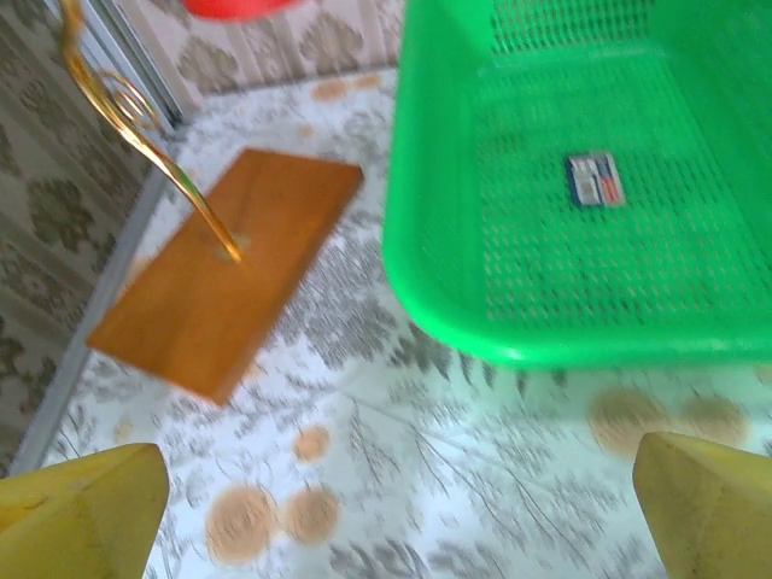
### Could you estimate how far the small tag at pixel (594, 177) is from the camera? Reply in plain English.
Along the camera's viewing axis, the small tag at pixel (594, 177) is 0.341 m out.

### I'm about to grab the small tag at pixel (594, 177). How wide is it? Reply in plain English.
Width-wise, the small tag at pixel (594, 177) comes in at 0.035 m.

